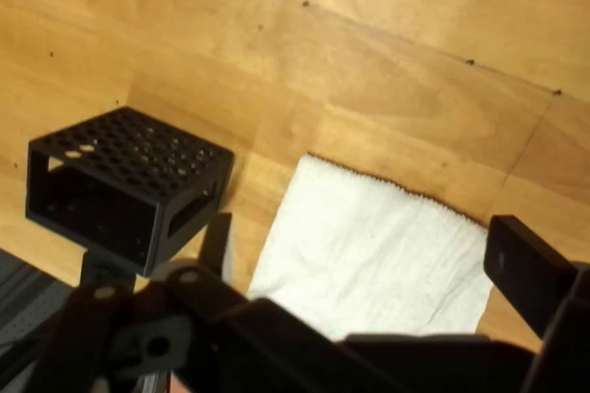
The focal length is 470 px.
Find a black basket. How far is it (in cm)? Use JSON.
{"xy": [128, 180], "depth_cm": 38.2}
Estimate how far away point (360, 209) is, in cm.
45.5
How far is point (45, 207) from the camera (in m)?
0.42
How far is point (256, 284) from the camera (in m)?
0.53
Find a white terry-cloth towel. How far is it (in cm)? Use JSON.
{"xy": [369, 267], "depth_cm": 47.1}
